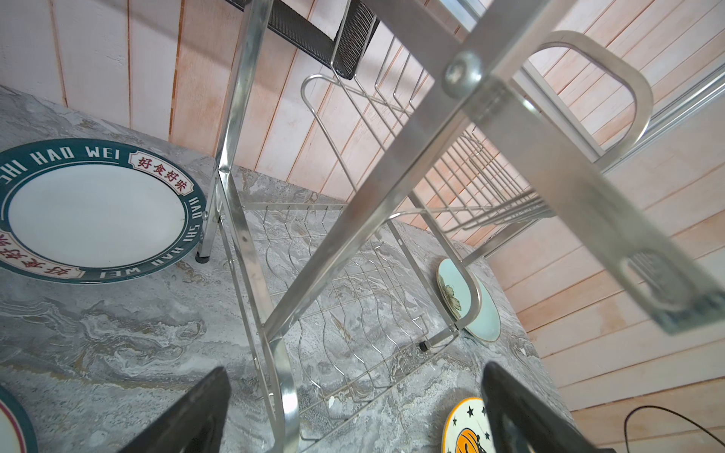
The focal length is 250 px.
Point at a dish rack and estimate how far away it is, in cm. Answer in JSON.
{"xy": [313, 265], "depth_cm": 12.4}
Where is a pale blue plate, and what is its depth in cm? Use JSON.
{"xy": [484, 327], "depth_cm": 57.9}
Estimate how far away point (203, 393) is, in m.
0.079
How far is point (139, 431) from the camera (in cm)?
21.7
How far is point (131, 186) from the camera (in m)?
0.331
